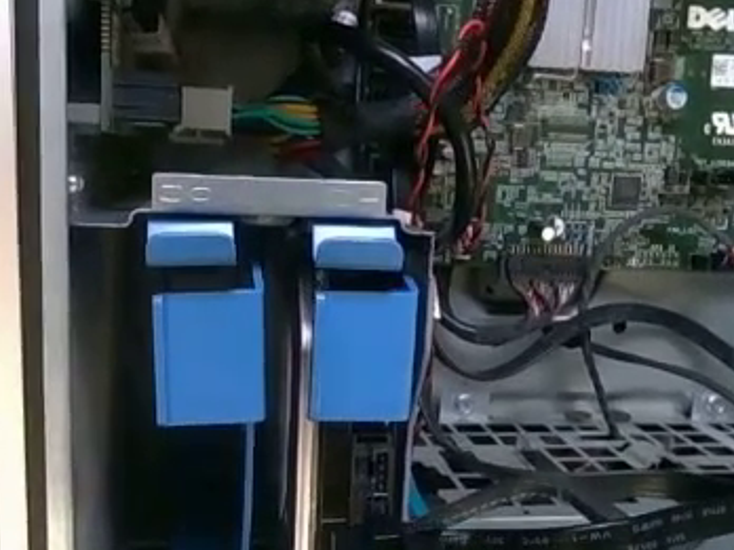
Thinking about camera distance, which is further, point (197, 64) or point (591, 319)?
point (591, 319)

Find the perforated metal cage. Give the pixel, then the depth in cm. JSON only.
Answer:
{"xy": [635, 443], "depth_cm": 30.4}

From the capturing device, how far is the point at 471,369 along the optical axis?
12.74 inches

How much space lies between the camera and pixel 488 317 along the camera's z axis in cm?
31.6

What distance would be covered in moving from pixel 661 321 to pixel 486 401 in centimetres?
7.6

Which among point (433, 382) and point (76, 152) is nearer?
point (76, 152)

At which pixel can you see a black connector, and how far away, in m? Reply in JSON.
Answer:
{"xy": [370, 496], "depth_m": 0.173}

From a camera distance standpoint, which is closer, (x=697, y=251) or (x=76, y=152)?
(x=76, y=152)

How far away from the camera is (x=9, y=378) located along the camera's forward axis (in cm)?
30.1

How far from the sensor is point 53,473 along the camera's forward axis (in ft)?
0.47

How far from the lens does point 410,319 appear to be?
0.537 feet

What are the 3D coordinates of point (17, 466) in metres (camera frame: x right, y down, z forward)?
(-0.131, 0.072, 0.304)

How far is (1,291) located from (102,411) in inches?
5.04

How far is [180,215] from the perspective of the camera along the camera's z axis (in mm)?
155

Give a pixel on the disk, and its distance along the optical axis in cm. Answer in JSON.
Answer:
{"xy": [361, 346], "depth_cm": 16.2}

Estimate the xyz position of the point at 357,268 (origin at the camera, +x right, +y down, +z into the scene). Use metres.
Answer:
(-0.002, -0.001, 0.158)

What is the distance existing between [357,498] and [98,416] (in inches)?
2.42

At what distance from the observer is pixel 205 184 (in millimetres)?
154

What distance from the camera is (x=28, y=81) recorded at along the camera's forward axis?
13.3cm
